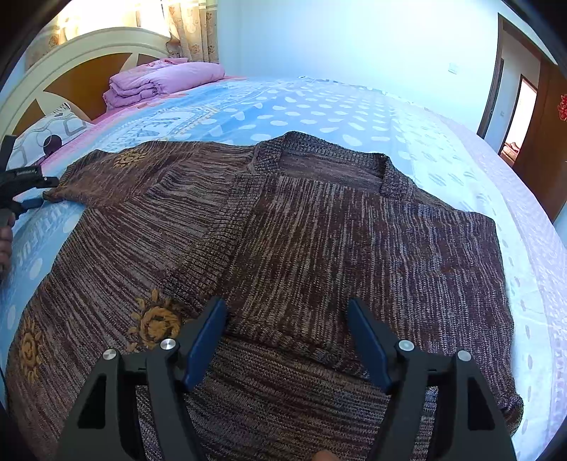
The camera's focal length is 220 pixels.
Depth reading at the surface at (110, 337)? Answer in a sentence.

The surface at (110, 337) lies at roughly 9.5cm from the camera.

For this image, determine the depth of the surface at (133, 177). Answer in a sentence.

Relative to the camera, the surface at (133, 177) sits at a depth of 21.3cm.

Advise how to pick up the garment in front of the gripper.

Pinch a fold gently and lift slowly.

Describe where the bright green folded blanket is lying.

The folded blanket is lilac rather than bright green, and it lies near the headboard.

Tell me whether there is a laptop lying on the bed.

No, there is no laptop on the bed.

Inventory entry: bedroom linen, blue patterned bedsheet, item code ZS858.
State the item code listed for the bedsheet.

The item code listed for the bedsheet is ZS858.

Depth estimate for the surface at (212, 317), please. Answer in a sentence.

From the lens, the surface at (212, 317) is about 9.0cm away.

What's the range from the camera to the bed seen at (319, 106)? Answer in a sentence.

By my estimate, the bed seen at (319, 106) is 43.8cm from the camera.

